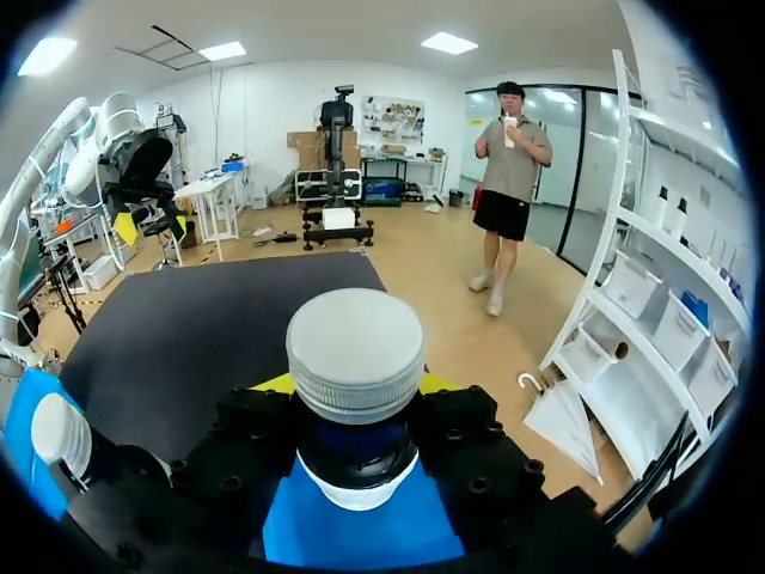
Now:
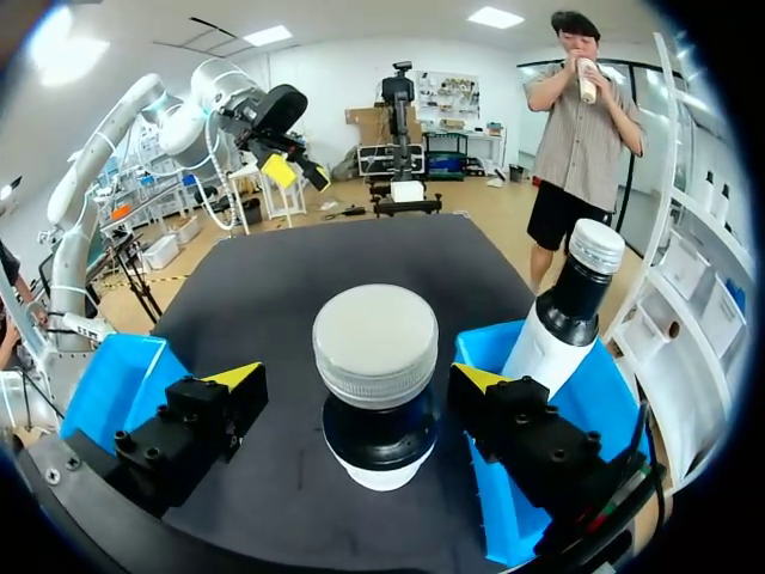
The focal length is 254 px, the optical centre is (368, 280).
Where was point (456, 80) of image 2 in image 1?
[401, 105]
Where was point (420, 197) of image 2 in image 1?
[351, 225]
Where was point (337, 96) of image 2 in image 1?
[281, 117]
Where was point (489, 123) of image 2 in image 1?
[431, 149]
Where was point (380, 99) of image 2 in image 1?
[318, 123]
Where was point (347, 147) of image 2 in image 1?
[286, 171]
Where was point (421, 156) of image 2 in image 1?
[358, 181]
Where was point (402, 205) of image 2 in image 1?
[332, 232]
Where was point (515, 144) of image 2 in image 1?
[457, 169]
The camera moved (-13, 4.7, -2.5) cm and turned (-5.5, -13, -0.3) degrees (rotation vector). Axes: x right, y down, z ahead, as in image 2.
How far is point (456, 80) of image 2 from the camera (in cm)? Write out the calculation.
In image 1: (401, 105)
Lens distortion: too large to triangulate
Depth by eye: about 308.3 cm
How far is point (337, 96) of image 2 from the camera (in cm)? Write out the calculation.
In image 1: (281, 117)
Lens distortion: too large to triangulate
Depth by eye: about 322.2 cm
